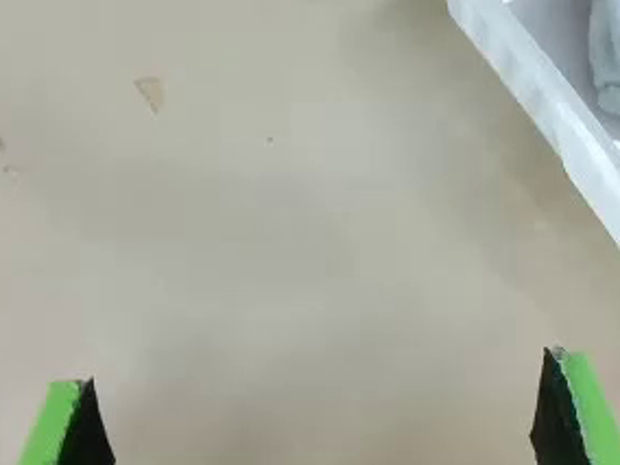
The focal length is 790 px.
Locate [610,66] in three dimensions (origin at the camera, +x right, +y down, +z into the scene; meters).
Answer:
(0.083, -0.044, 0.203)

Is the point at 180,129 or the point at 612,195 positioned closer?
the point at 612,195

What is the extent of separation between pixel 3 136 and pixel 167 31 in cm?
6.9

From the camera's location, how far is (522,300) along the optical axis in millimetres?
239

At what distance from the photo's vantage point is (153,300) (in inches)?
9.91

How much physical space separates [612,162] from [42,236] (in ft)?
0.60

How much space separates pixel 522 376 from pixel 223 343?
0.09m

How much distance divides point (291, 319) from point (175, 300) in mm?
38

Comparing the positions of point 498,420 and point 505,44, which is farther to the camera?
point 498,420

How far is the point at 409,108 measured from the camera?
9.63 inches

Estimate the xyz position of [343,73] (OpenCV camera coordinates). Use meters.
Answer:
(0.011, -0.050, 0.247)

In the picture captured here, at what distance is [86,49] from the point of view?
257 mm

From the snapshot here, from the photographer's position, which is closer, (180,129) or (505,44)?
(505,44)

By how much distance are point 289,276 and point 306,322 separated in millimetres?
15

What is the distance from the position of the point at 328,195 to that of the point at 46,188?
95mm

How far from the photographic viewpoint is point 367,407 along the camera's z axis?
0.799ft

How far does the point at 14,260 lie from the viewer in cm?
25.8

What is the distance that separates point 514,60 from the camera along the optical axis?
0.581ft

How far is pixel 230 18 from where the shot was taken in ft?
0.82

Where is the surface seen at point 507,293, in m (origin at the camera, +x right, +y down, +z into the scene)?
(0.061, 0.019, 0.240)

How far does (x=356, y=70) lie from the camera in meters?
0.25
